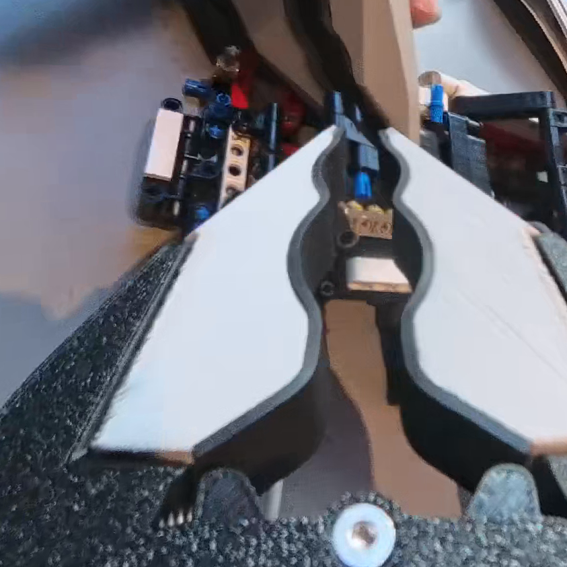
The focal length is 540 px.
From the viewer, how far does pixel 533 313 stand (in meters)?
0.078

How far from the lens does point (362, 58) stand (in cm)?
15.2

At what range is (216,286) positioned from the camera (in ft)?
0.294

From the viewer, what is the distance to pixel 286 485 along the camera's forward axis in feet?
0.614

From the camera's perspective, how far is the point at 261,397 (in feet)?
0.240

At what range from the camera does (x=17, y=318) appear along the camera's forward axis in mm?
175

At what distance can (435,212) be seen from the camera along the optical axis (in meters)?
0.099

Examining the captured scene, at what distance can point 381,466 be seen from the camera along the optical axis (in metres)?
0.198

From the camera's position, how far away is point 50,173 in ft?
0.617
